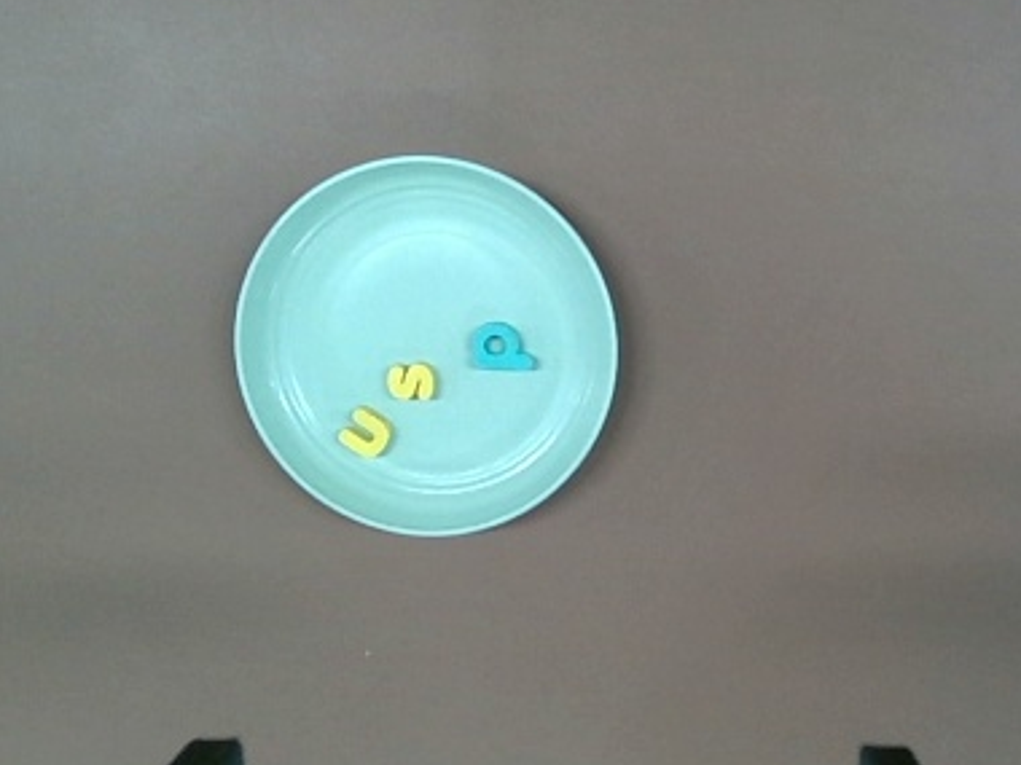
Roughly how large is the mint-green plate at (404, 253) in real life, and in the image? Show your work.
Physical size ≈ 19.9 cm
Edge pixels: (235, 346), (616, 346)
Apparent size = 616 − 235 = 381 px
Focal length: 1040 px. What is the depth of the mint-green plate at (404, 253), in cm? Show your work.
Depth = focal length × physical size / apparent size = 1040 × 19.9 / 381 = 54.3 cm
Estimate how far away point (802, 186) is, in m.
0.547
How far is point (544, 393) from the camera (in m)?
0.560
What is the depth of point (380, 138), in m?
0.545
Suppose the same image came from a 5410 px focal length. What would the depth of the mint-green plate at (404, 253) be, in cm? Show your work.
Depth = focal length × physical size / apparent size = 5410 × 19.9 / 381 = 282.6 cm
